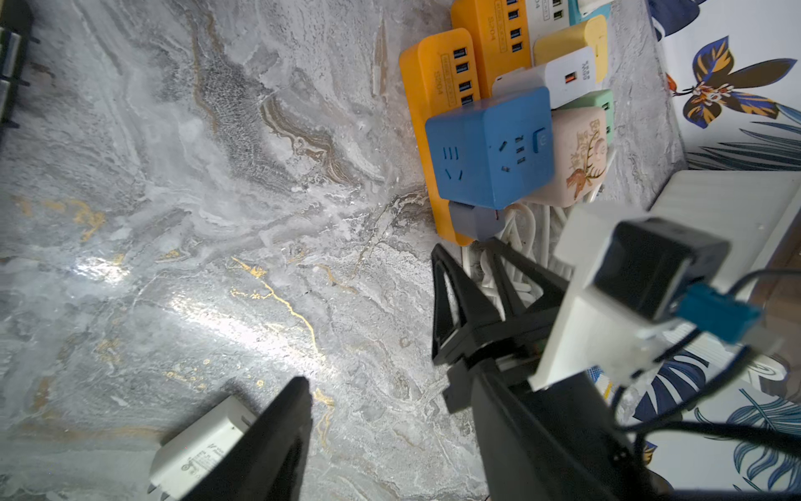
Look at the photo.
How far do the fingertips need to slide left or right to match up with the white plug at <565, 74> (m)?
0.117 meters right to line up with the white plug at <565, 74>.
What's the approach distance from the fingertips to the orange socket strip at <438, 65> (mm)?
Around 175 millimeters forward.
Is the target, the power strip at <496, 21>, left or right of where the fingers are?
Looks like right.
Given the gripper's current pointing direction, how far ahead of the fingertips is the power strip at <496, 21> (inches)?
Roughly 7.9 inches.
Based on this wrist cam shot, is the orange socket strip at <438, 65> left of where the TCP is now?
no
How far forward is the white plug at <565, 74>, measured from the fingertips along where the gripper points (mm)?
155 millimeters from the fingertips.
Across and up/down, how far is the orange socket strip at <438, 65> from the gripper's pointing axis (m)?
The alignment correction needed for the orange socket strip at <438, 65> in the gripper frame is 0.032 meters right and 0.100 meters up.
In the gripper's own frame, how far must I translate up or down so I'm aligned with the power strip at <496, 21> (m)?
For the arm to point straight at the power strip at <496, 21>, its up/down shift in the tool frame is 0.129 meters up.
